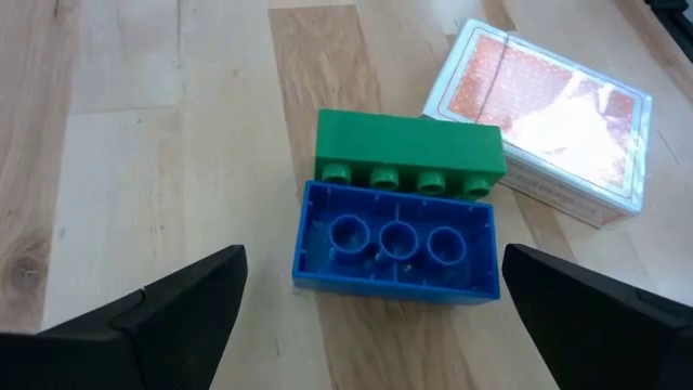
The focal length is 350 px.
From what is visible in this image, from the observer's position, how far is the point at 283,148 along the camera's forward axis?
0.482ft

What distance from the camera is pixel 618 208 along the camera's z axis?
0.434 feet

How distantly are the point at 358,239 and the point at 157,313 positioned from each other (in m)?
0.063

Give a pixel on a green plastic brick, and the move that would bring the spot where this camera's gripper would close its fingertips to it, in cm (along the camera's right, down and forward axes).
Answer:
[409, 148], offset (1.0, -3.5, 0.6)

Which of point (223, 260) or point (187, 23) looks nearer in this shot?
point (223, 260)

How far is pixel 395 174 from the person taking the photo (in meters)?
0.115

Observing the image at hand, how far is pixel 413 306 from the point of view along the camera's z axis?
126 millimetres

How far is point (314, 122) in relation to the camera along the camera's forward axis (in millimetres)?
154

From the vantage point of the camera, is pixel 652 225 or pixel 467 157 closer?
pixel 467 157

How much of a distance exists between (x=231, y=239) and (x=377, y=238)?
5.5 centimetres

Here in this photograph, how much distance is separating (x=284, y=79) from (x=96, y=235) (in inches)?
3.88

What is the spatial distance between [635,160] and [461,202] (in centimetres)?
8.4

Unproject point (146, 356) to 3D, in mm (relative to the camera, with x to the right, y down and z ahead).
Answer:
(-35, 27, 60)

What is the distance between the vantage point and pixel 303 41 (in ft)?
0.568

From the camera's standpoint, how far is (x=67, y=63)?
15.3 cm

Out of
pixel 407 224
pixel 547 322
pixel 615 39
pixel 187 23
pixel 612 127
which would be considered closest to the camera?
pixel 547 322

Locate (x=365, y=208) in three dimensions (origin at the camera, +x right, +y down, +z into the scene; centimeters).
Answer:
(0.6, 0.3, 11.7)

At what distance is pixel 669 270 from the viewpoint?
0.469 feet

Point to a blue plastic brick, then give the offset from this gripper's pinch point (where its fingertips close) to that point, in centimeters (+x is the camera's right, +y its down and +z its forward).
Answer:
(397, 241), offset (0.6, -0.5, 0.4)
